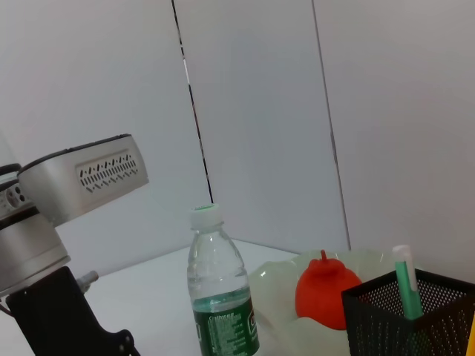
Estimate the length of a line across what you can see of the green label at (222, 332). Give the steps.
Real size ≈ 5.6 cm
Opposite edges: (199, 338), (256, 325)
Apparent size = √((256 − 199)² + (338 − 325)²) = 58 px
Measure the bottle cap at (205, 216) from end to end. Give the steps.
Real size ≈ 3.0 cm
Opposite edges: (190, 221), (220, 212)
Apparent size = √((220 − 190)² + (221 − 212)²) = 31 px
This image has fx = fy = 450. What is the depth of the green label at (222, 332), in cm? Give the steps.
Depth = focal length × real size ÷ apparent size = 450 × 5.6 ÷ 58 = 43.4 cm
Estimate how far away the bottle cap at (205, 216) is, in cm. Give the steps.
Depth = focal length × real size ÷ apparent size = 450 × 3.0 ÷ 31 = 43.5 cm
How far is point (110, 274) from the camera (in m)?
0.901
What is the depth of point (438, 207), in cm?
55.0
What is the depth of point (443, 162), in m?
0.529
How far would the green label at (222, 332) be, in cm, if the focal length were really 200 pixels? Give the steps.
Depth = focal length × real size ÷ apparent size = 200 × 5.6 ÷ 58 = 19.3 cm
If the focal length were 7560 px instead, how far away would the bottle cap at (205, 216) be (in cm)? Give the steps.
Depth = focal length × real size ÷ apparent size = 7560 × 3.0 ÷ 31 = 731.6 cm
